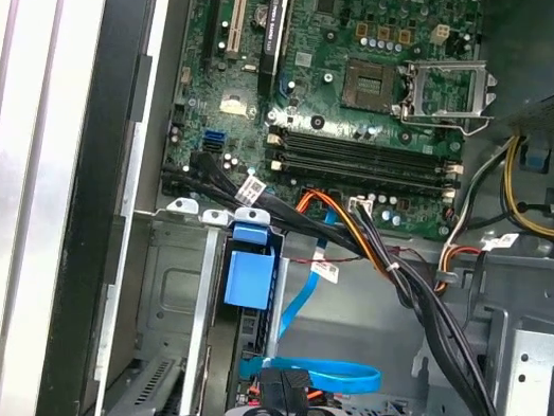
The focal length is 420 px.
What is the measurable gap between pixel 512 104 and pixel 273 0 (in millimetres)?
188

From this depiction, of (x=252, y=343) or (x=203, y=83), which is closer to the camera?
(x=252, y=343)

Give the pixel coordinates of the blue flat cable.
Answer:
(327, 368)

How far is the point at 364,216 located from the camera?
314 millimetres

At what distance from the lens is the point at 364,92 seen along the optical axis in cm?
35.9

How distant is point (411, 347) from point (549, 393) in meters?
0.16

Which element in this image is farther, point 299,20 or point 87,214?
point 299,20

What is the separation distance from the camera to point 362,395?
0.36 m

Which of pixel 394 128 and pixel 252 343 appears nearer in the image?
pixel 252 343

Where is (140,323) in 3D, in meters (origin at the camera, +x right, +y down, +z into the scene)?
(-0.115, 0.097, 0.345)

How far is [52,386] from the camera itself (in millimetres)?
176

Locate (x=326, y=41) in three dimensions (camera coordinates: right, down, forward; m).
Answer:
(0.042, -0.140, 0.362)

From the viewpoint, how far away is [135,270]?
30.9 centimetres

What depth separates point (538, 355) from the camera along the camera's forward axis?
207 mm

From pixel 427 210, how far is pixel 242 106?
178 mm

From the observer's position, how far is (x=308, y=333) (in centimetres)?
36.1

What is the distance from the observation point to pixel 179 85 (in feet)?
1.14

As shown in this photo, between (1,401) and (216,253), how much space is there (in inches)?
11.06
